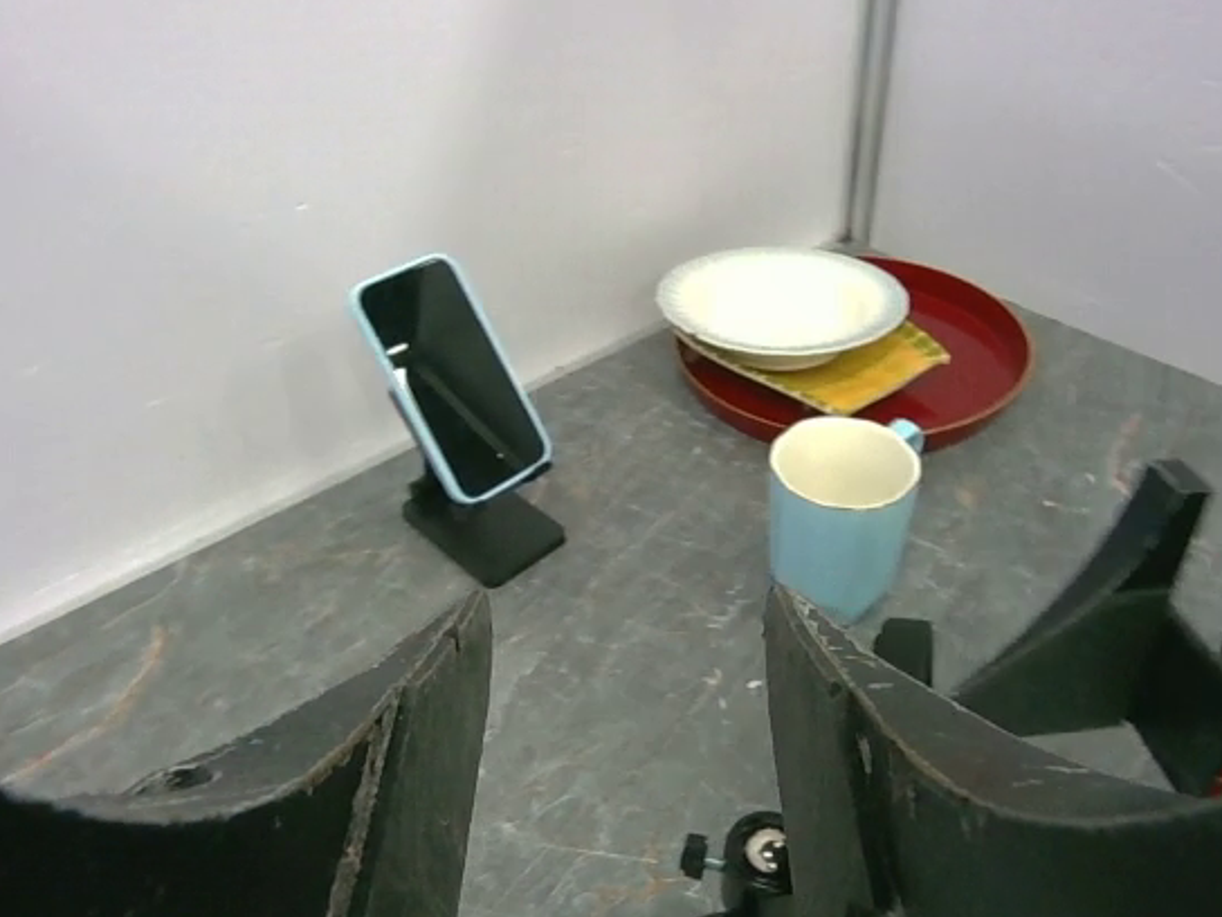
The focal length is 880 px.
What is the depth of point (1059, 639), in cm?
28.1
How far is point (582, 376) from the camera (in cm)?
77.9
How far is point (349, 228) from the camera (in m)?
0.632
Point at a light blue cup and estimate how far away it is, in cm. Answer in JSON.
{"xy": [843, 475], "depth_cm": 50.8}
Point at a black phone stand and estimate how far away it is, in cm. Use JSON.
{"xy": [495, 538], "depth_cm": 61.4}
